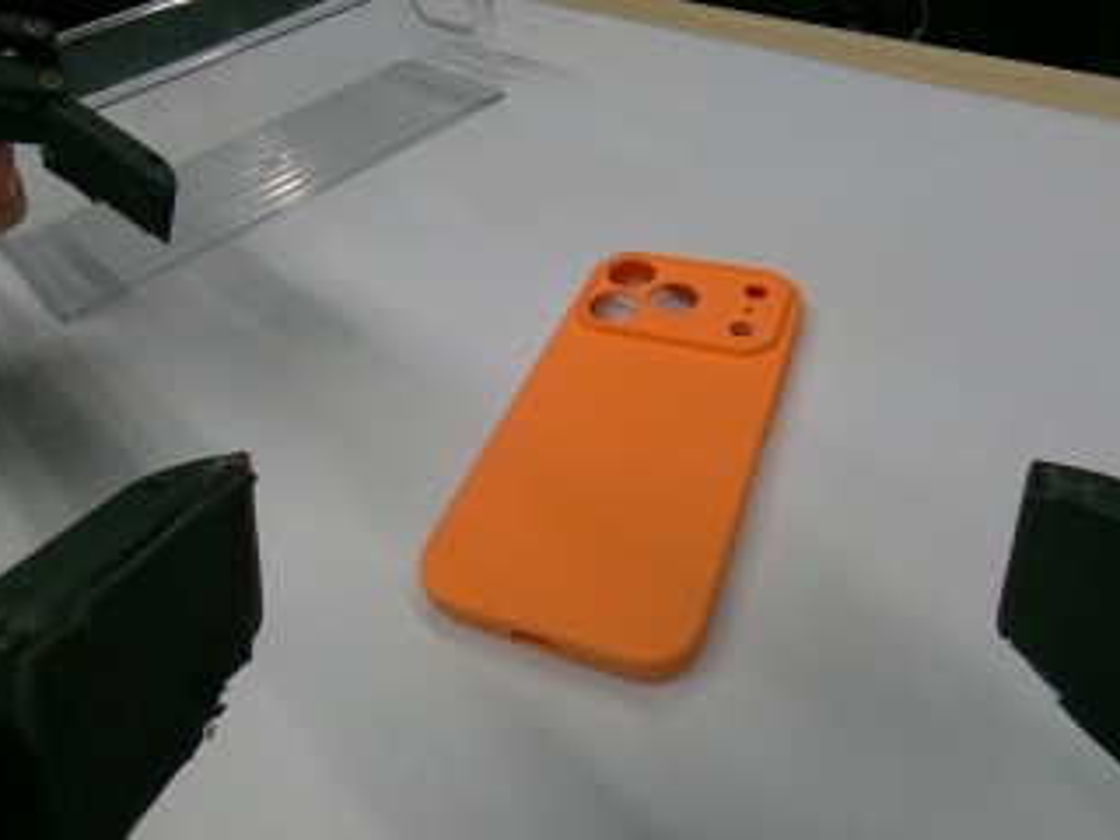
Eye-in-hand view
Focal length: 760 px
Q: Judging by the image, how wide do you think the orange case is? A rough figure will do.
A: Probably around 7 centimetres.
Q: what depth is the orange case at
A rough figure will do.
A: About 19 centimetres.
